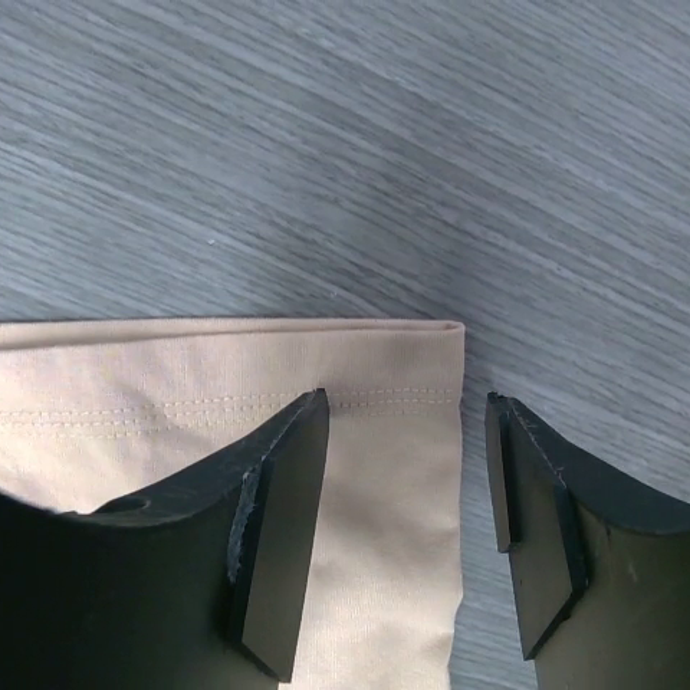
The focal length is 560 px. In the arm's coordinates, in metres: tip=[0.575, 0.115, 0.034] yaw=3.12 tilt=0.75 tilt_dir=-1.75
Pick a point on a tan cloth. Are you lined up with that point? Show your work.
Tan cloth: pixel (79, 413)
Going straight down, the gripper lands at: (403, 403)
Offset right in the image ≈ -0.086 m
Offset up in the image ≈ 0.000 m
Image right, in the arm's axes = (cos(yaw), sin(yaw)) = (cos(3.12), sin(3.12)) = (-1.000, 0.022)
Image up, in the arm's axes = (-sin(yaw), cos(yaw)) = (-0.022, -1.000)
Move = offset right × image right + offset up × image up = -0.086 × (-1.000, 0.022) + 0.000 × (-0.022, -1.000) = (0.086, -0.002) m
Goal = tip + move = (0.575, 0.115) + (0.086, -0.002) = (0.661, 0.113) m
Length of the move = √(0.086² + (-0.002)²) = 0.086 m
Lined up (within 0.02 m)? 0.086 ≥ 0.02, so no
